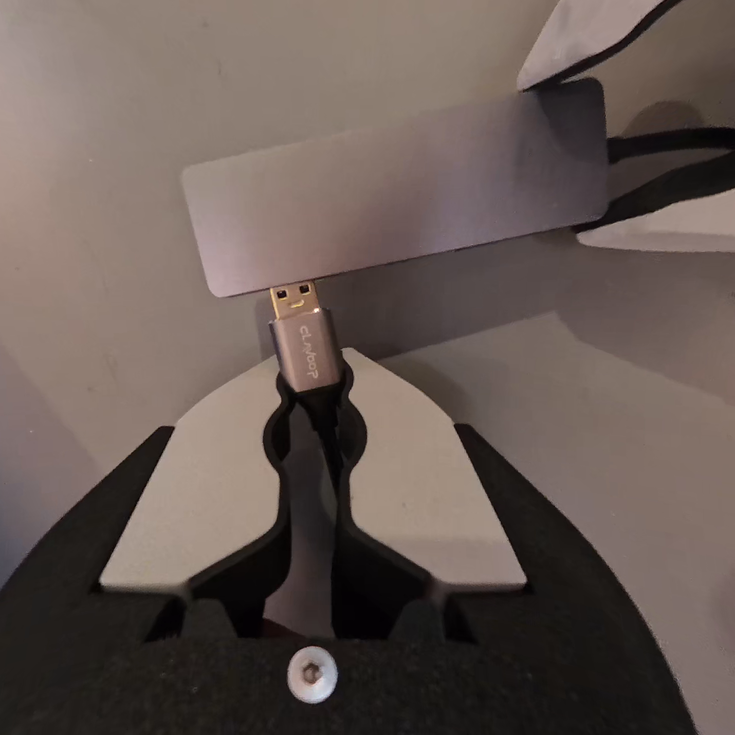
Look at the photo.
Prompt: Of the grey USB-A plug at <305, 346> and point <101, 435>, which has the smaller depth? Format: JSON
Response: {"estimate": "grey USB-A plug at <305, 346>"}

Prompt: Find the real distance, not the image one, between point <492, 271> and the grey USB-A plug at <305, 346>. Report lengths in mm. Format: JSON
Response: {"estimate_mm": 75}

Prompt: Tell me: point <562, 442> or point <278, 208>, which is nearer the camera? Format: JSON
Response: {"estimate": "point <278, 208>"}

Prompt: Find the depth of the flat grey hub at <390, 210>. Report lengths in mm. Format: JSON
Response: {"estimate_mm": 105}

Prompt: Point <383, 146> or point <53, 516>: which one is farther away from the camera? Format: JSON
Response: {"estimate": "point <53, 516>"}

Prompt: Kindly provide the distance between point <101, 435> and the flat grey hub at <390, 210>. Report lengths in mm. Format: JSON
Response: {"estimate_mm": 134}

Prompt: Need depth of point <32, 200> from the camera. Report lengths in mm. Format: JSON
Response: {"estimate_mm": 160}

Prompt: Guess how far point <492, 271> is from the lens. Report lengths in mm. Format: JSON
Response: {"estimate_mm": 147}

